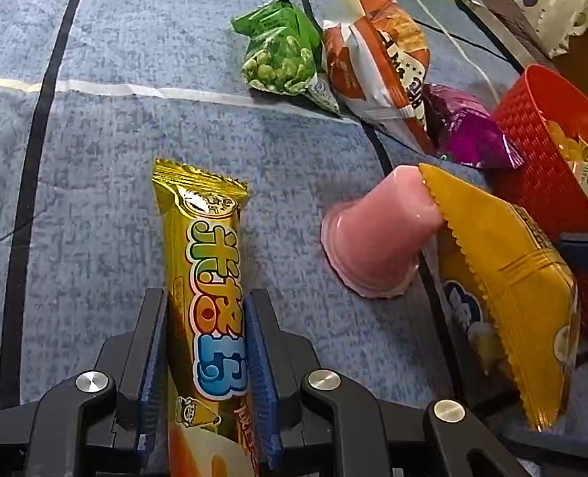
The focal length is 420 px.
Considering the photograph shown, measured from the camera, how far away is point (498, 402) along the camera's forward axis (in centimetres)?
16.0

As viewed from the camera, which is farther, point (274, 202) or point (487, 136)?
point (487, 136)

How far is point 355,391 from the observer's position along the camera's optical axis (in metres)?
0.083

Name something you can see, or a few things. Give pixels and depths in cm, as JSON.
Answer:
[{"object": "red basket", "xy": [535, 130], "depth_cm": 20.6}, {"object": "gold snack bar", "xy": [212, 338], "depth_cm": 10.8}, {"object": "pink cup", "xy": [380, 237], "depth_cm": 14.9}]

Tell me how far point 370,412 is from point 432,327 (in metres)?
0.101

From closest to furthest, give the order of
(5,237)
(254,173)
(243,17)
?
(5,237) → (254,173) → (243,17)

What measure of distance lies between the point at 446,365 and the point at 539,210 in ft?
0.359

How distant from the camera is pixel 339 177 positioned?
0.616 ft

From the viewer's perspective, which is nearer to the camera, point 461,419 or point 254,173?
point 461,419

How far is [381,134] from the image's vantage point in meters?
0.217

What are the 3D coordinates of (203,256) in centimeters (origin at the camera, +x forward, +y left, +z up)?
(12.0, 2.6, -0.5)

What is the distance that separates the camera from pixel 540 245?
0.439 ft

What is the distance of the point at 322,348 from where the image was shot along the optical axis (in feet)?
0.468

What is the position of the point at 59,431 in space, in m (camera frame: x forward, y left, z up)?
(0.060, 0.040, -0.037)

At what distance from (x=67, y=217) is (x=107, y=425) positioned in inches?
3.33

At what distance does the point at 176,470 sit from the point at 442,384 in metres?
0.109

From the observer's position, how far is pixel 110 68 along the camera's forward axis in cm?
16.8

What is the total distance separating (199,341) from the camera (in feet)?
0.352
